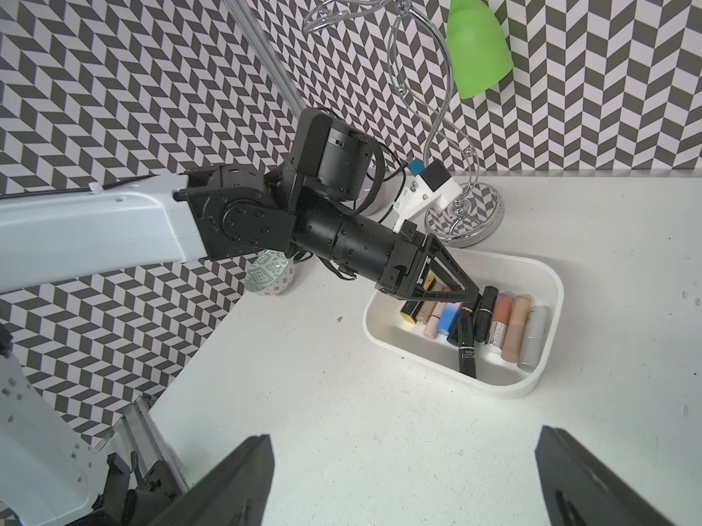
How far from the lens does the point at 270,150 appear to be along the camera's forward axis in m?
0.781

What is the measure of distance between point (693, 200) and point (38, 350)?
104.1 cm

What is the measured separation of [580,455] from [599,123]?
54.5 centimetres

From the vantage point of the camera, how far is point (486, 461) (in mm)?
292

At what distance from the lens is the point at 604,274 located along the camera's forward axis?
345mm

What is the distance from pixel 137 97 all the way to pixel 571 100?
0.746 meters

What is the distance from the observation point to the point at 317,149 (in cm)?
26.3

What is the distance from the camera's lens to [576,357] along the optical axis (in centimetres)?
30.5

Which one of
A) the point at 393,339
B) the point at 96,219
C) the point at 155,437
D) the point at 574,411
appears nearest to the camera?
the point at 96,219

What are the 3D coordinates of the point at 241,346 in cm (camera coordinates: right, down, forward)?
(-21.2, 15.9, 60.9)

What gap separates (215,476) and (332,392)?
0.392 meters

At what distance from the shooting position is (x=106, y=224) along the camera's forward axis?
24.9 cm

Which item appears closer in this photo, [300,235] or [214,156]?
[300,235]

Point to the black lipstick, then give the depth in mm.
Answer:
[467,352], 354 mm

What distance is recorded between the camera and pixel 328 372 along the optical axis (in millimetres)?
466

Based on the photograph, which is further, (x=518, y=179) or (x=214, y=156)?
(x=214, y=156)

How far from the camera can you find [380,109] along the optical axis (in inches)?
25.67

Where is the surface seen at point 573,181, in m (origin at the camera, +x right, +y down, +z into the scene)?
(0.378, -0.130, 0.459)

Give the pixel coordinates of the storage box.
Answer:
(420, 355)
